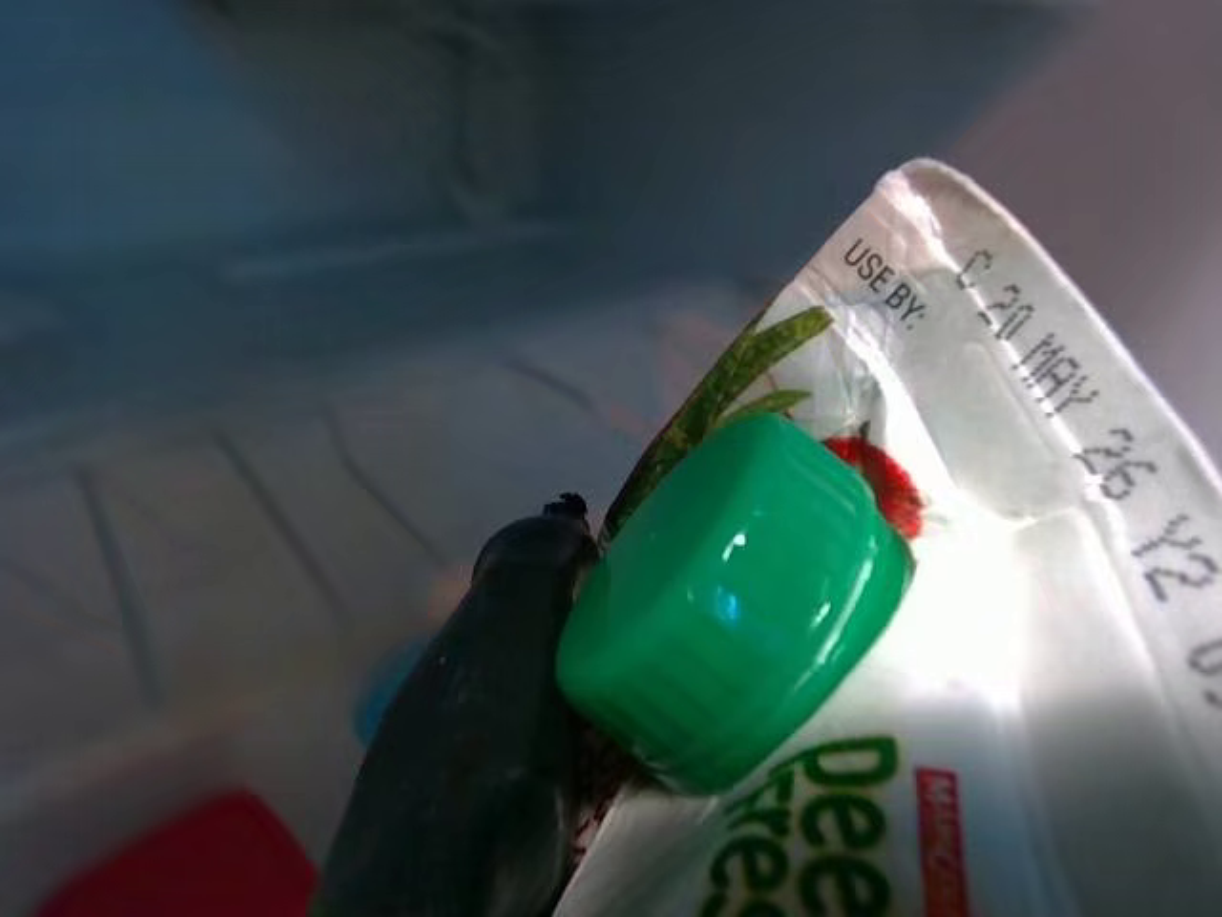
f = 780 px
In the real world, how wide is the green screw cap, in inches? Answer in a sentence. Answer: Side to side, the width of the green screw cap is about 1.1 in.
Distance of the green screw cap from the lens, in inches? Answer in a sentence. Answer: The camera sees the green screw cap at a depth of 2.2 in.
